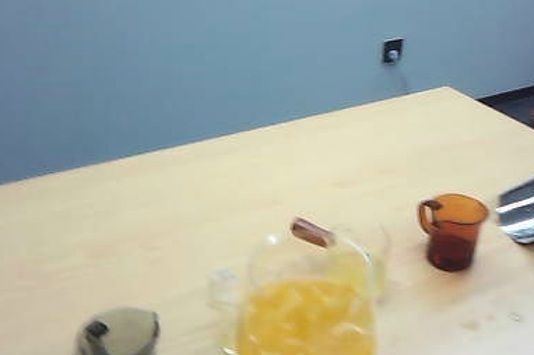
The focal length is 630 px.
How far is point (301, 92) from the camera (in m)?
2.34
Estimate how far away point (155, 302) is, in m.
0.59
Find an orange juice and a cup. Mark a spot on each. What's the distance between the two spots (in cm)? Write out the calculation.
Orange juice: pixel (309, 326), depth ≈ 32.7 cm
Cup: pixel (452, 218), depth ≈ 64.4 cm
Gap in the image plane ≈ 14.9 cm
Depth gap = 64.4 - 32.7 = 31.7 cm
Straight-line distance = sqrt(gap in the image plane^2 + depth gap^2) = sqrt(14.9^2 + 31.7^2) = 35.0 cm
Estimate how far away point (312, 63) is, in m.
2.31
